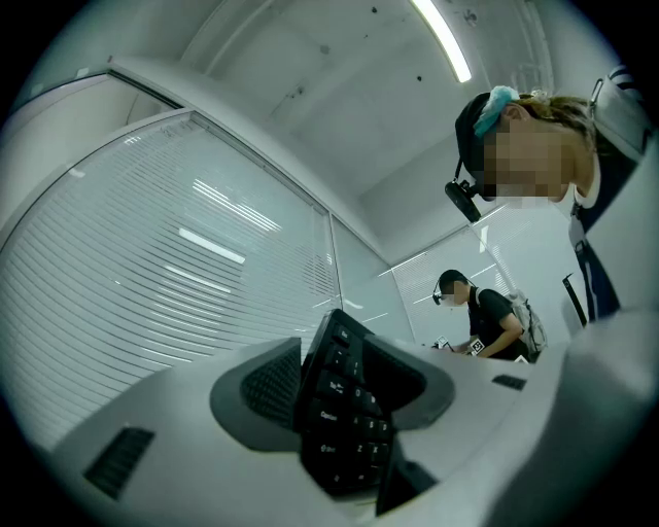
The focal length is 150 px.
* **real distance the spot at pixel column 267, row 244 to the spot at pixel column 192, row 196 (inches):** 14.1
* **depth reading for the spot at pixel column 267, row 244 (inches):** 25.3
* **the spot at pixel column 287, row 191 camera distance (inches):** 39.6
